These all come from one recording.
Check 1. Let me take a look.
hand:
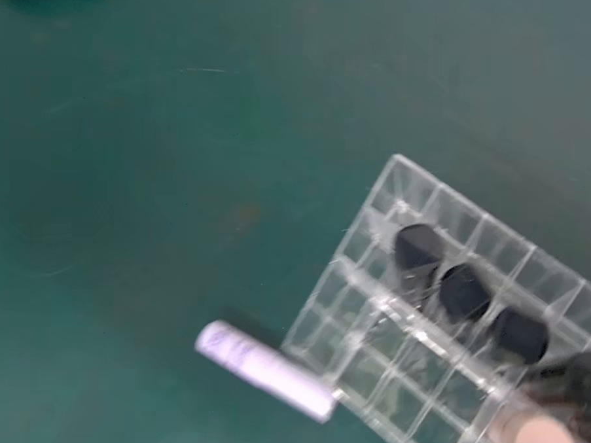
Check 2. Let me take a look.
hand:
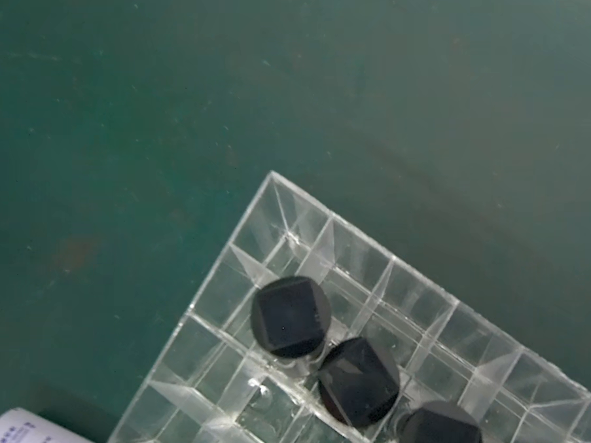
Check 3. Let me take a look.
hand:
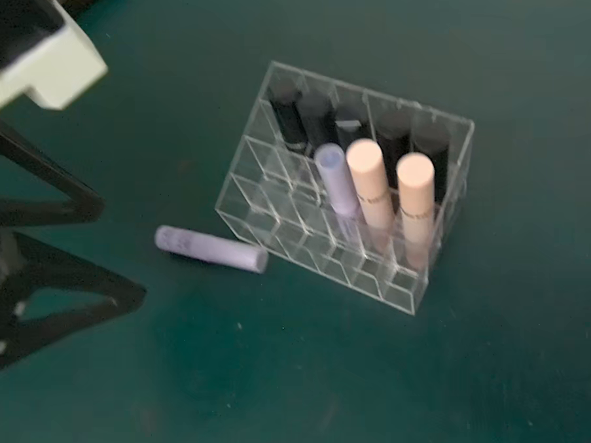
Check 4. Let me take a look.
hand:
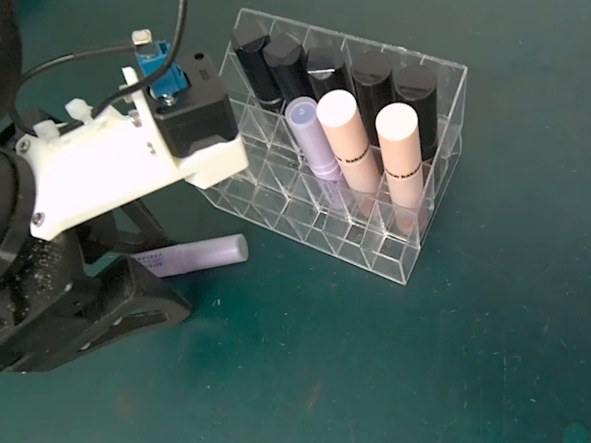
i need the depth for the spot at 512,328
23.1 cm

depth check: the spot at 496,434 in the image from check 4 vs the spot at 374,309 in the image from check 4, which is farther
the spot at 374,309 in the image from check 4

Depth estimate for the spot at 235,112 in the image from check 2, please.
25.1 cm

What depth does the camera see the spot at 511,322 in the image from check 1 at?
14.3 cm

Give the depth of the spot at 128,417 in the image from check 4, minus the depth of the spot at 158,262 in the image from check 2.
5.4 cm

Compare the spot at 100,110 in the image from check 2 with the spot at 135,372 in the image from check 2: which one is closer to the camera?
the spot at 135,372 in the image from check 2

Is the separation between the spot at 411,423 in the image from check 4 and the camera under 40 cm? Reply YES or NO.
YES

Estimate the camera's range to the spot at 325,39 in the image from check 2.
26.7 cm

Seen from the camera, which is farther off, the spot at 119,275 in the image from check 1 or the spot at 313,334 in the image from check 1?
the spot at 119,275 in the image from check 1

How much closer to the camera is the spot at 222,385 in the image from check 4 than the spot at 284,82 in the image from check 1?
5.1 cm

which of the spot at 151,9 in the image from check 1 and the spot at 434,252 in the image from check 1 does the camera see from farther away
the spot at 151,9 in the image from check 1

